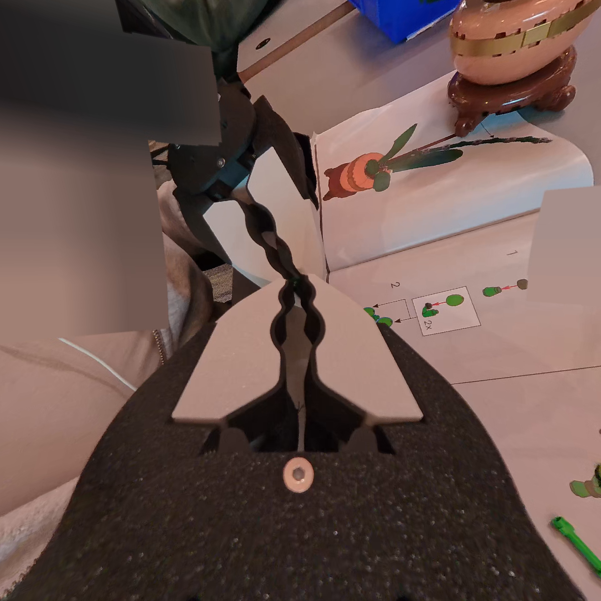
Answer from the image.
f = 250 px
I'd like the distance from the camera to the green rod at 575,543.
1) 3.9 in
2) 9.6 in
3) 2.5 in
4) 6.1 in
1
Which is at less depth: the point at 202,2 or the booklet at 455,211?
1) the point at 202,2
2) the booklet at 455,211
2
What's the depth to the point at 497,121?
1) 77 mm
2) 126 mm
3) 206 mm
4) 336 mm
3
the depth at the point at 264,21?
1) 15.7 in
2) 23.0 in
2
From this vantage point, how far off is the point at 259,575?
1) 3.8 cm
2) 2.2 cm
1
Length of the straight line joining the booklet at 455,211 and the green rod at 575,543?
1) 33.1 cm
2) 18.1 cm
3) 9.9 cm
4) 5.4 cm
2
